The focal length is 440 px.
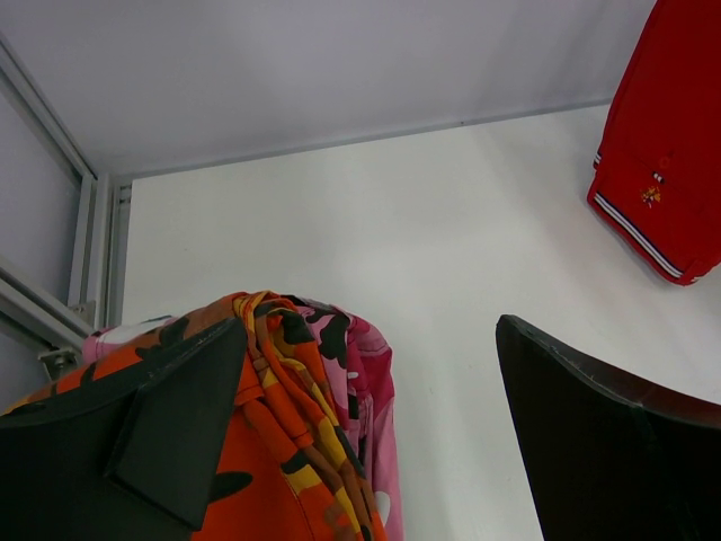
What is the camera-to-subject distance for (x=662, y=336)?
534mm

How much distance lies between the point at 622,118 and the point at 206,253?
0.584 meters

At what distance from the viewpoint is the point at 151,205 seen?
656 millimetres

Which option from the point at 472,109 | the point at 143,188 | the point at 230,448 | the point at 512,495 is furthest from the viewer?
the point at 472,109

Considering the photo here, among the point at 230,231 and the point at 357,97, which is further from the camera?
the point at 357,97

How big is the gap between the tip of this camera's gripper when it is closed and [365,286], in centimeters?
42.6

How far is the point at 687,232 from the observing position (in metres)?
0.524

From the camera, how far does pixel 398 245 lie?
613mm

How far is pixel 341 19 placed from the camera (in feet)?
1.929

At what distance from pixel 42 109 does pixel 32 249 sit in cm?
19.6

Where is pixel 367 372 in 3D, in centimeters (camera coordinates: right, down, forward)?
(0.1, 7.6, 33.1)

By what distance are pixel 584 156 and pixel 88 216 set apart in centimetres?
76.3

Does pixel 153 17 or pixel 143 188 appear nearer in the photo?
pixel 153 17

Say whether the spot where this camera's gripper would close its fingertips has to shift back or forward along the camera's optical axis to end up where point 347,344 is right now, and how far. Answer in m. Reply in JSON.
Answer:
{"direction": "forward", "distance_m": 0.162}

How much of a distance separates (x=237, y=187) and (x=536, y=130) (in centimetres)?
50.9

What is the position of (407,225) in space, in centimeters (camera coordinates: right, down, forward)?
(5.9, -6.5, 63.2)

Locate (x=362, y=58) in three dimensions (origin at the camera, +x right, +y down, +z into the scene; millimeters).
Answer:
(-6, -311, 638)

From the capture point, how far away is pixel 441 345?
529 millimetres

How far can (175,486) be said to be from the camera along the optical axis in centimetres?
9.8

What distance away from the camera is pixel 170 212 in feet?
2.127

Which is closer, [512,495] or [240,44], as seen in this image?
[512,495]

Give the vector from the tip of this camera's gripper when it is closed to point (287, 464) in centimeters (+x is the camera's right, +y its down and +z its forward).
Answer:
(-5.0, 10.2, 12.6)

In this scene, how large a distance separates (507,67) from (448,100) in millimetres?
105

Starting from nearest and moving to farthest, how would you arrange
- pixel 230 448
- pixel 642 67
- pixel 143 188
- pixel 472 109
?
pixel 230 448 < pixel 642 67 < pixel 143 188 < pixel 472 109

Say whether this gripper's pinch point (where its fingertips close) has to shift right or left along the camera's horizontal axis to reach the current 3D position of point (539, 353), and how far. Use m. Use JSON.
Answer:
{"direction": "right", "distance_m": 0.043}

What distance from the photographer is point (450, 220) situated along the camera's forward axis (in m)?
0.638

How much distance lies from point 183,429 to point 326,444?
19.7 cm
